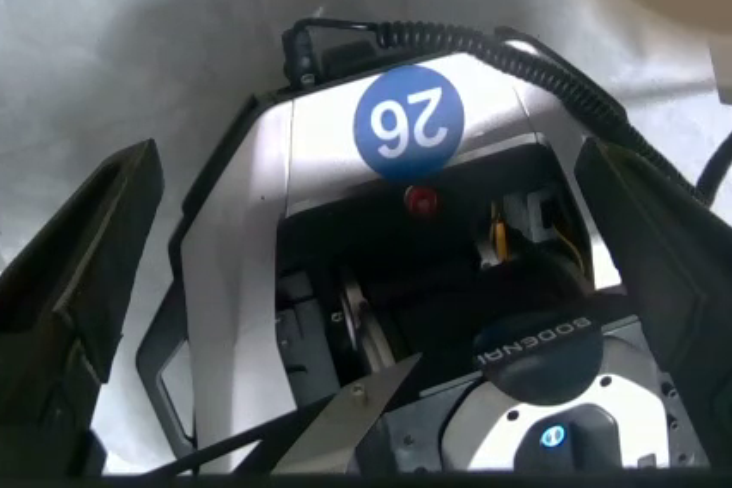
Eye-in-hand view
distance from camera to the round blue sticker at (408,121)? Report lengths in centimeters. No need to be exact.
48

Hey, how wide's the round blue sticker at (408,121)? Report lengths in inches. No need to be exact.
4

